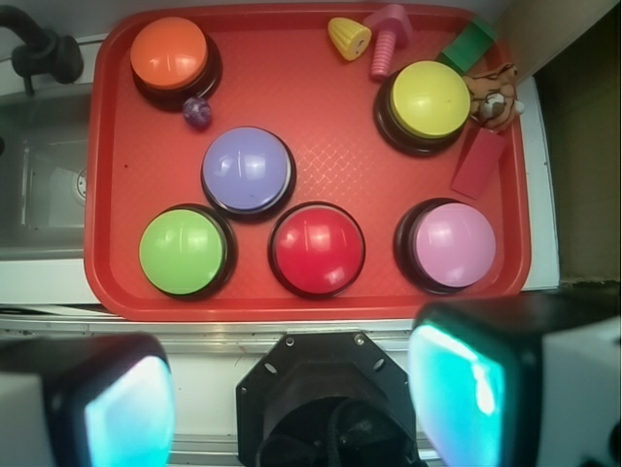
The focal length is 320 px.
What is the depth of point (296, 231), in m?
0.267
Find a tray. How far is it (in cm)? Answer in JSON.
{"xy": [291, 87], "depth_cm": 30.9}
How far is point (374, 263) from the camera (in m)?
0.297
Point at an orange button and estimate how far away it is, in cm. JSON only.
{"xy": [170, 53], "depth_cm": 27.3}
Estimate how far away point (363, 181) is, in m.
0.302
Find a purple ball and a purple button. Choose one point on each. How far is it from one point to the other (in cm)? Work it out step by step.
Purple ball: at (197, 112), depth ≈ 28.2 cm
Purple button: at (248, 171), depth ≈ 27.0 cm
Offset in the image plane ≈ 7.3 cm
Depth offset = 28.2 − 27.0 = 1.2 cm
Distance = √(offset in the image plane² + depth offset²) = √(7.3² + 1.2²) = 7.4 cm
